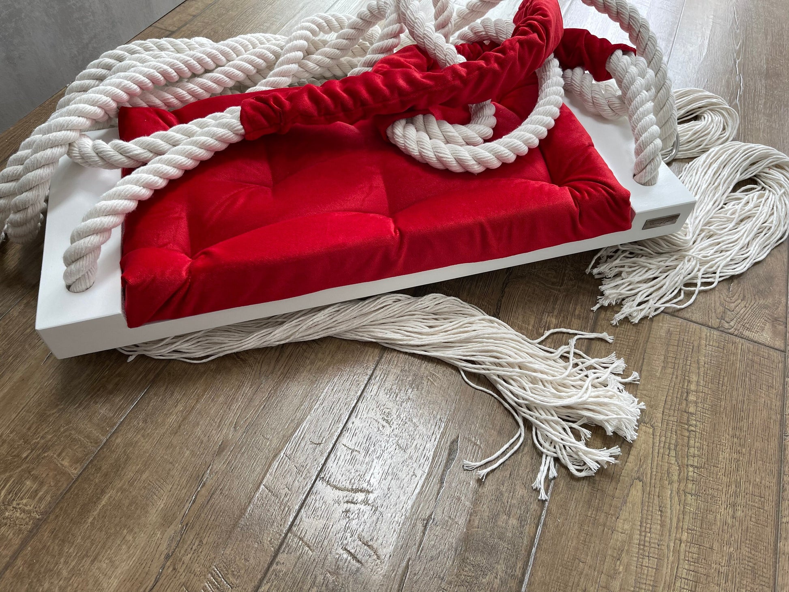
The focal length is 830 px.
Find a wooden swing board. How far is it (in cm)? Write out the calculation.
Location: (106, 310)
Edges: (40, 291), (689, 196)
Span in pixels = sqrt((689 - 40)^2 + (291 - 196)^2) = 656 px
Physical span: about 58.0 cm
Depth = focal length * physical span / span in pixels = 830 * 58.0 / 656 = 73.4 cm
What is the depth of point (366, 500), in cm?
67.7
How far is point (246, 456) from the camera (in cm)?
69.4
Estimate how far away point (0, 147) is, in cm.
88.5
